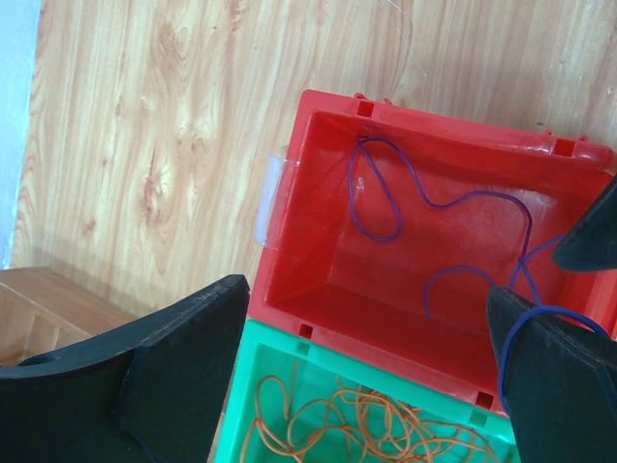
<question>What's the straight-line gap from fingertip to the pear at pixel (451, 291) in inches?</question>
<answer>The camera can't see the pear from here.</answer>
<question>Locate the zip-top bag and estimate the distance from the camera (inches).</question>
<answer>I can't see the zip-top bag here.</answer>
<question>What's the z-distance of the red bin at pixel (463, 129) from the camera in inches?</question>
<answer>7.2 in</answer>
